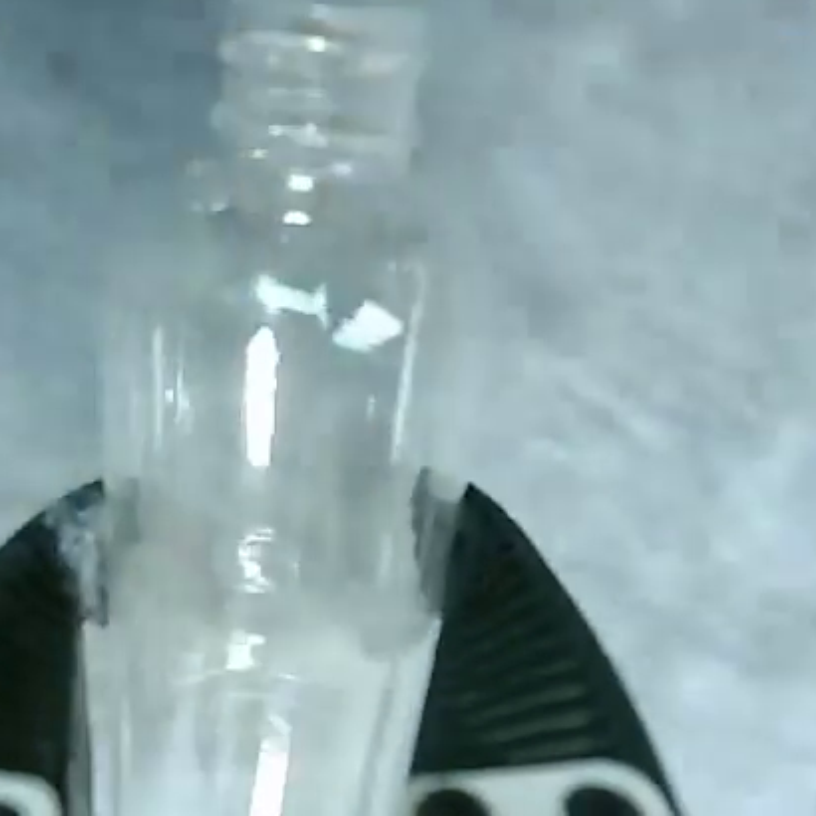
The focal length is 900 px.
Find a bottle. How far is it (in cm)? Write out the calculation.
Pixel: (257, 661)
Endpoints: (104, 391), (422, 411)
Size in pixels = √((422 − 104)² + (411 − 391)²) = 319 px
Physical size ≈ 4.4 cm
Depth = focal length × physical size ÷ size in pixels = 900 × 4.4 ÷ 319 = 12.4 cm
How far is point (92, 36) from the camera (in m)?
0.105
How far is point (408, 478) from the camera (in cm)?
12.3
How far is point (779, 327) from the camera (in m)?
0.115
